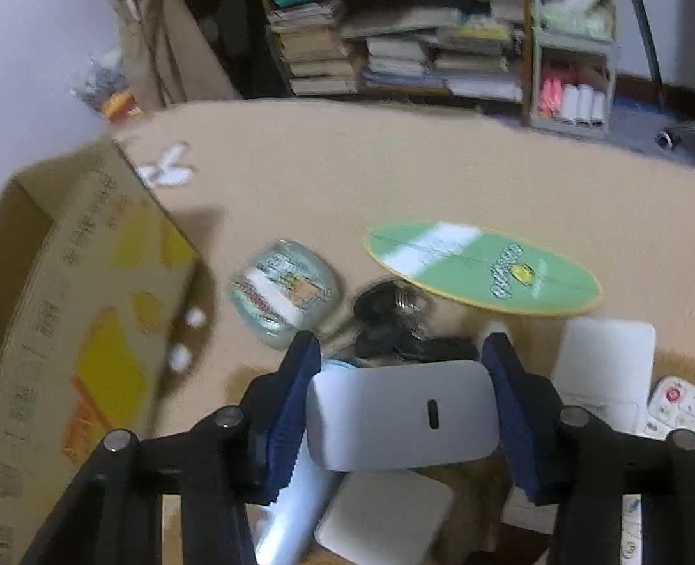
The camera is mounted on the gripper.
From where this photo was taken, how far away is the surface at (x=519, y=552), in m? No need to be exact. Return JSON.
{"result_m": 0.13}
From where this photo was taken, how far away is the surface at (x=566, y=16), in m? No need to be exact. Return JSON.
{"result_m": 0.58}
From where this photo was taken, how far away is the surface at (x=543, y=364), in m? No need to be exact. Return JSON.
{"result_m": 0.18}
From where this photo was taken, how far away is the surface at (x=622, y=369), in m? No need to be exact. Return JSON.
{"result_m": 0.14}
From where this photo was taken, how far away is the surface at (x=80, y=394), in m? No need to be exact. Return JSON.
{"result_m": 0.16}
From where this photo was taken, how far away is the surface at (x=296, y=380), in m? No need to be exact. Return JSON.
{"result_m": 0.10}
